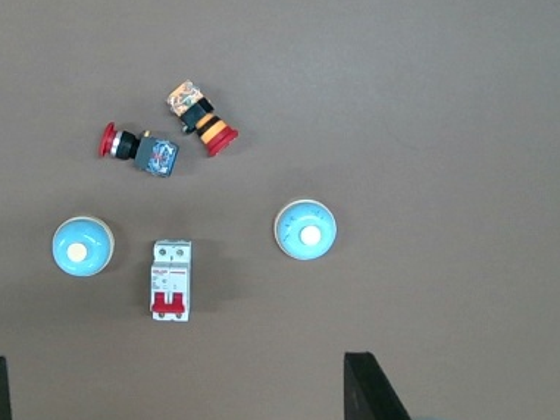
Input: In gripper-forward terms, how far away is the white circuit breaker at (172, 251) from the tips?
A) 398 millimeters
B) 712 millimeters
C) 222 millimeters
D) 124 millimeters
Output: A) 398 millimeters
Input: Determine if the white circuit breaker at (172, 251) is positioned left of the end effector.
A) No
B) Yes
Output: B) Yes
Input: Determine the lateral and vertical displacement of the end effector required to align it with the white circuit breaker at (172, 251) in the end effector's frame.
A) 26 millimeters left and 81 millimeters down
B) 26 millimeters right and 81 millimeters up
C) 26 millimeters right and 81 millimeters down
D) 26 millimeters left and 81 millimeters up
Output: A) 26 millimeters left and 81 millimeters down
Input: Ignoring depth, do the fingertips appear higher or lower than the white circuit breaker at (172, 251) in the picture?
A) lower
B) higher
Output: A) lower
